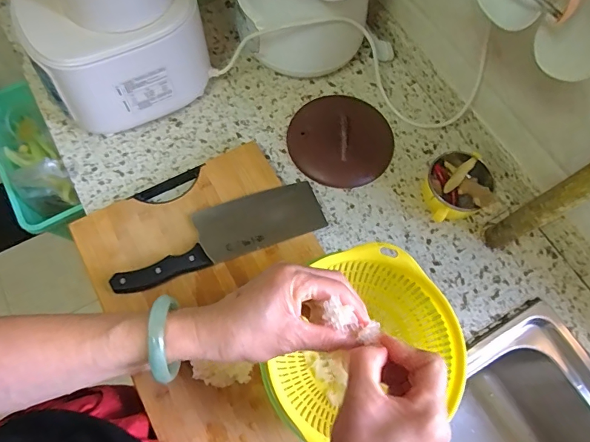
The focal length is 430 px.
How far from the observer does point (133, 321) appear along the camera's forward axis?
1.051 ft

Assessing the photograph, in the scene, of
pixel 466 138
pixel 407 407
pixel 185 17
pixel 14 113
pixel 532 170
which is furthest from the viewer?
pixel 14 113

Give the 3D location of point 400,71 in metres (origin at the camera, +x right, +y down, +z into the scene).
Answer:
(0.186, -0.265, 0.752)

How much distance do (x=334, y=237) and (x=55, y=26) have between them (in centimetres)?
45.9

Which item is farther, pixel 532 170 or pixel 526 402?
pixel 526 402

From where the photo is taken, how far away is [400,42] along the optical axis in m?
0.735

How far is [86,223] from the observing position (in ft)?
1.940

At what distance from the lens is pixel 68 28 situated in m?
0.536

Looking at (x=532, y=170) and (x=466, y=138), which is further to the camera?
(x=466, y=138)

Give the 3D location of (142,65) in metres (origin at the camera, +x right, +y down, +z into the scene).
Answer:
(-0.205, -0.209, 0.572)

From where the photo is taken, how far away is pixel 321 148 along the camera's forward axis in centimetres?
66.7

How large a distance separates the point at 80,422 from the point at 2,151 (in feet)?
1.815

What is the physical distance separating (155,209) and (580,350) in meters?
0.624

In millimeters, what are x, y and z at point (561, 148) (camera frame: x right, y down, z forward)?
(357, -97, 571)

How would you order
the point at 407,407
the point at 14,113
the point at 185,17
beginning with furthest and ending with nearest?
the point at 14,113, the point at 185,17, the point at 407,407

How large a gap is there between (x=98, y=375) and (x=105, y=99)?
41.2 cm

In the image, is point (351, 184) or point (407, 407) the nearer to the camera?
point (407, 407)

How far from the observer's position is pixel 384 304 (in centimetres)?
55.7

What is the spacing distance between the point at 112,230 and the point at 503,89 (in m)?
0.586

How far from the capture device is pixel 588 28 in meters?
0.353

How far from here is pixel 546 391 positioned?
642 mm

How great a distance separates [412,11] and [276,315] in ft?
1.971

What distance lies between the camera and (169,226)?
598mm
